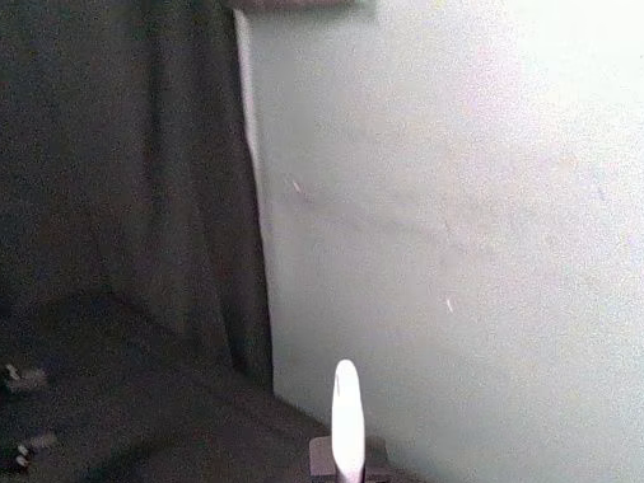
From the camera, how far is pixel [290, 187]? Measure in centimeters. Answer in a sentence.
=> The estimated depth of pixel [290, 187] from the camera is 92.9 cm.
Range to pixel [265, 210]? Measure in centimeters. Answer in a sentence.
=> Pixel [265, 210] appears at a camera distance of 98.8 cm.
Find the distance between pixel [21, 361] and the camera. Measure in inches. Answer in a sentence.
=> The range from the camera to pixel [21, 361] is 28.4 in.
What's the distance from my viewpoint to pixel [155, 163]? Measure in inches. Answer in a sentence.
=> The depth of pixel [155, 163] is 35.4 in.
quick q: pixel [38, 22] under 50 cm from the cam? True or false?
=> false
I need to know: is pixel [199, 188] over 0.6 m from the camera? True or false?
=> true
